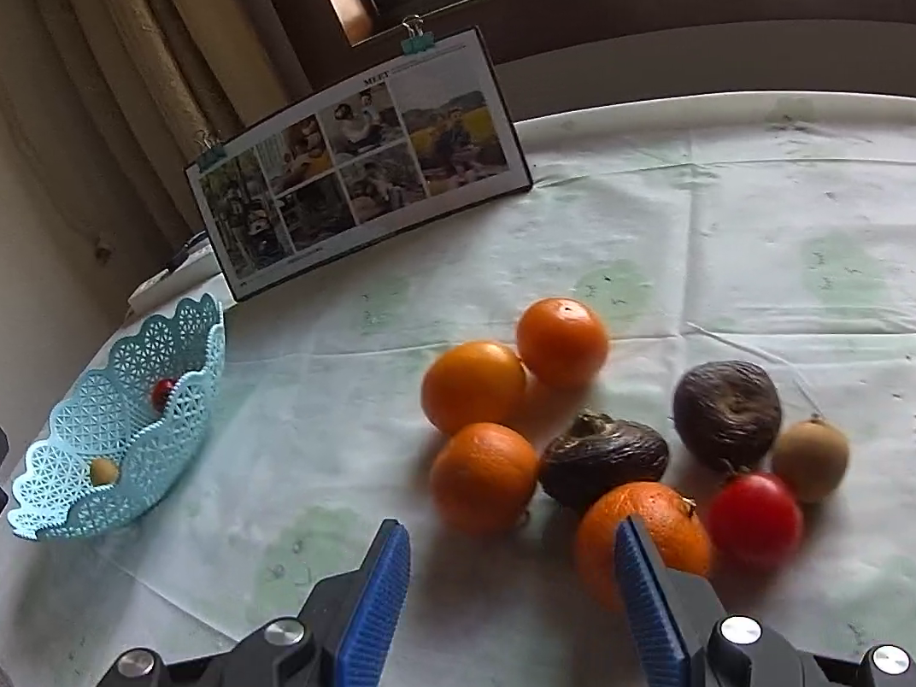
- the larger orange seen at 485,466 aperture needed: 3 cm
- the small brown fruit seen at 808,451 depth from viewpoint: 14 cm
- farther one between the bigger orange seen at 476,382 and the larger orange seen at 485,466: the bigger orange
